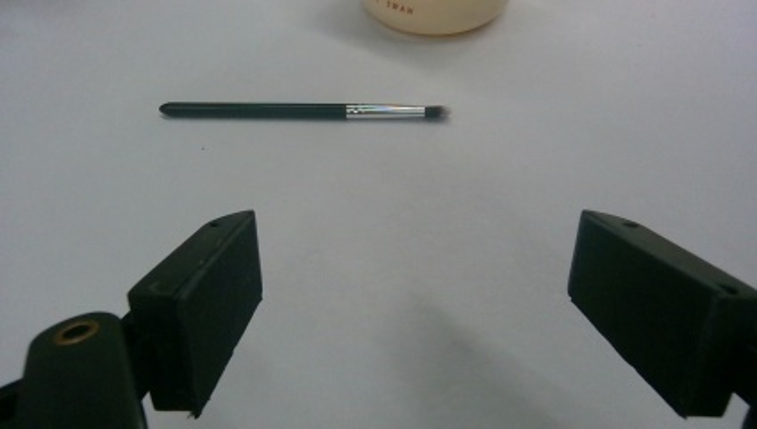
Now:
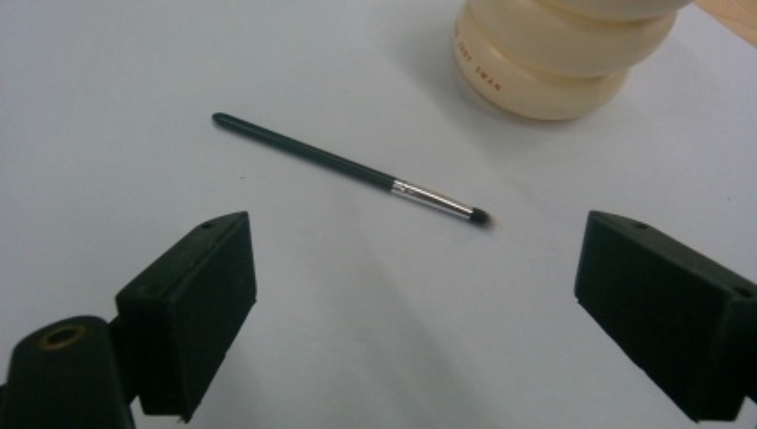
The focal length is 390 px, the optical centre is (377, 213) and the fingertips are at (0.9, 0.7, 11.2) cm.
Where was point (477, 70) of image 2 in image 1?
[388, 5]
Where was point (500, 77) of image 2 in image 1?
[411, 1]
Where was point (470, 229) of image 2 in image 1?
[427, 128]
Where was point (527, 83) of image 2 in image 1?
out of view
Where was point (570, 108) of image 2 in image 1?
[481, 8]
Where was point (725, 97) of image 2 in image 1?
out of view
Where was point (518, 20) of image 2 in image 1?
out of view
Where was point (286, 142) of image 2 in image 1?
[237, 108]
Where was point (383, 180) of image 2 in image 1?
[336, 109]
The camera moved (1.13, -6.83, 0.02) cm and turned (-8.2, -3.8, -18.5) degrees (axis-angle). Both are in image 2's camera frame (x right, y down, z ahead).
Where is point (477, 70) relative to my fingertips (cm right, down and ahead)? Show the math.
In image 1: (388, 5)
Lens distortion: small
With the camera's turn undone = (388, 5) rotated by (8.2, 3.8, 18.5) degrees = (498, -54)
Parallax in y = -54 - 70 = -124 px
Pixels from centre = -54 - 213 = -267 px
Depth = (focal length · move down - pixels from centre · move ahead) / parallax = (390 · (-6.83) - (-267) · 0.02) / (-124) = (-2663.7 - (-5.34)) / (-124) = -2658.36 / (-124) = 21.4 cm
Right of the camera = (x - centre x) · depth / focal length = (477 - 377) · 21.4 / 390 = 5.5 cm
Down from the camera = (y - centre y) · depth / focal length = (70 - 213) · 21.4 / 390 = -7.8 cm
Offset = (right, down, depth) - fingertips = (5.5, -7.8, 21.4) - (0.9, 0.7, 11.2) = (4.6, -8.5, 10.2) cm
Would the fingertips close on that exact spot? no
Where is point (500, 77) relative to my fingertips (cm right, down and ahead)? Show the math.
In image 1: (411, 1)
Lens distortion: small
With the camera's turn undone = (411, 1) rotated by (8.2, 3.8, 18.5) degrees = (524, -51)
Parallax in y = -51 - 77 = -128 px
Pixels from centre = -51 - 213 = -264 px
Depth = (focal length · move down - pixels from centre · move ahead) / parallax = (390 · (-6.83) - (-264) · 0.02) / (-128) = (-2663.7 - (-5.28)) / (-128) = -2658.42 / (-128) = 20.8 cm
Right of the camera = (x - centre x) · depth / focal length = (500 - 377) · 20.8 / 390 = 6.6 cm
Down from the camera = (y - centre y) · depth / focal length = (77 - 213) · 20.8 / 390 = -7.3 cm
Offset = (right, down, depth) - fingertips = (6.6, -7.3, 20.8) - (0.9, 0.7, 11.2) = (5.7, -8.0, 9.6) cm
Would the fingertips close on that exact spot? no
